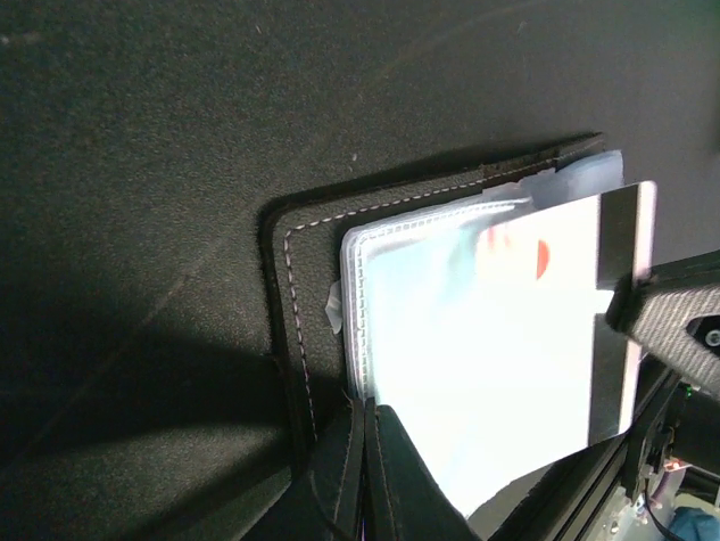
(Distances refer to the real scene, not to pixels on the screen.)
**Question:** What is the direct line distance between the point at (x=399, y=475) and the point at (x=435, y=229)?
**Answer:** 5.2 cm

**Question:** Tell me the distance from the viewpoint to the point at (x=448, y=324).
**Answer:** 10.3 cm

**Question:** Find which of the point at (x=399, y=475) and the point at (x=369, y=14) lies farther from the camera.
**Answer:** the point at (x=369, y=14)

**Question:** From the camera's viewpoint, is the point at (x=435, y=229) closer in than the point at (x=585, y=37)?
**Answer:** yep

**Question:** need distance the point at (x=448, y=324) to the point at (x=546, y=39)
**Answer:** 9.4 cm

